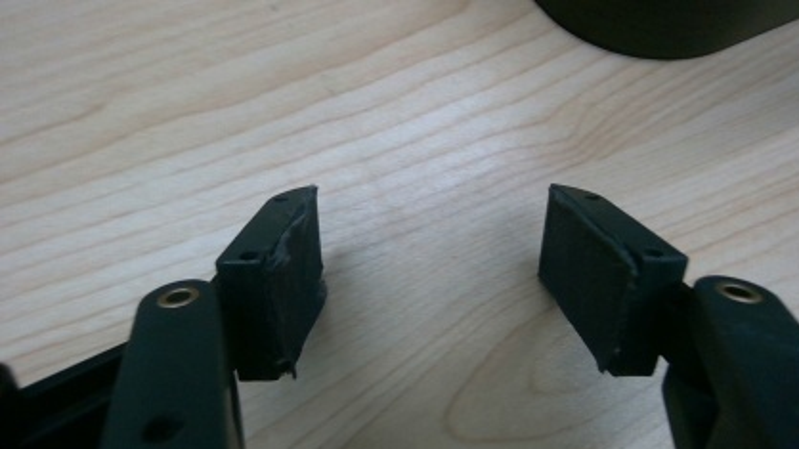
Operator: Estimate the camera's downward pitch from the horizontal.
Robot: Approximately 65°
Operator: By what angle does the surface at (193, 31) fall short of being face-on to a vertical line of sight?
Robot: Approximately 0°
